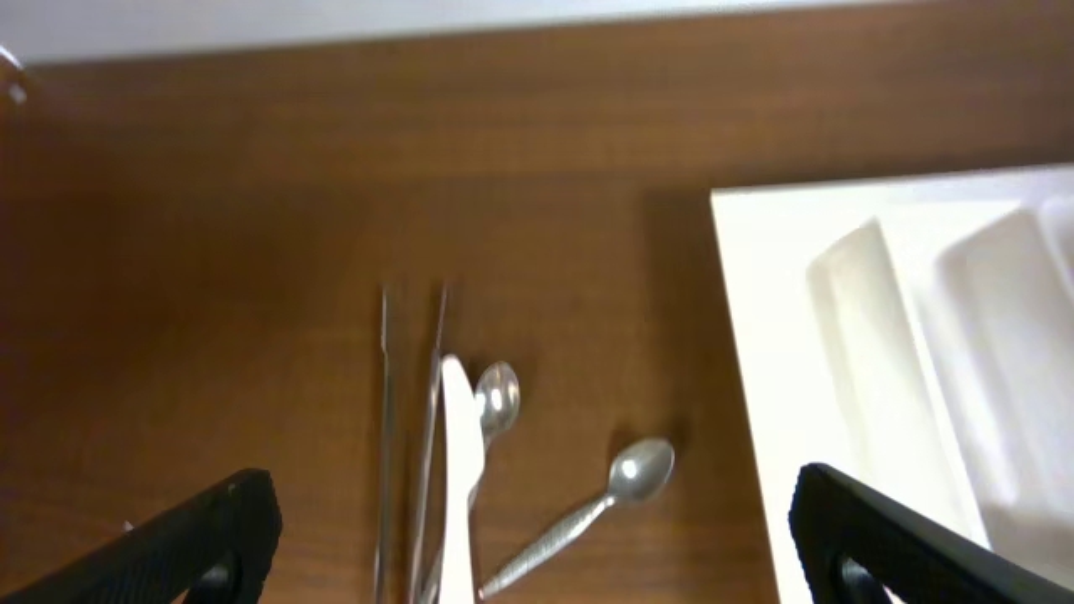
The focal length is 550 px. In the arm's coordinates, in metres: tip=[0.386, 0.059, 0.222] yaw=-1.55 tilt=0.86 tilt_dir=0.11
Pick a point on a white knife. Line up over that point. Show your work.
White knife: pixel (460, 405)
Going straight down, the gripper lands at: (578, 522)
Error right in the image ≈ -0.070 m
Error up in the image ≈ 0.066 m
Image right, in the arm's axes = (cos(yaw), sin(yaw)) = (cos(-1.55), sin(-1.55)) = (0.021, -1.000)
Image up, in the arm's axes = (-sin(yaw), cos(yaw)) = (1.000, 0.021)
Move = error right × image right + error up × image up = -0.070 × (0.021, -1.000) + 0.066 × (1.000, 0.021) = (0.065, 0.071) m
Goal = tip + move = (0.386, 0.059) + (0.065, 0.071) = (0.451, 0.130) m
Distance to move = √(0.065² + 0.071²) = 0.096 m
Already lined up (within 0.02 m)? 0.096 ≥ 0.02, so no
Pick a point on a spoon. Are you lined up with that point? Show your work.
Spoon: pixel (643, 463)
Going straight down, the gripper lands at: (578, 522)
Error right in the image ≈ 0.038 m
Error up in the image ≈ 0.030 m
Image right, in the arm's axes = (cos(yaw), sin(yaw)) = (cos(-1.55), sin(-1.55)) = (0.021, -1.000)
Image up, in the arm's axes = (-sin(yaw), cos(yaw)) = (1.000, 0.021)
Move = error right × image right + error up × image up = 0.038 × (0.021, -1.000) + 0.030 × (1.000, 0.021) = (0.031, -0.037) m
Goal = tip + move = (0.386, 0.059) + (0.031, -0.037) = (0.417, 0.022) m
Distance to move = √(0.031² + (-0.037)²) = 0.048 m
Lined up (within 0.02 m)? 0.048 ≥ 0.02, so no
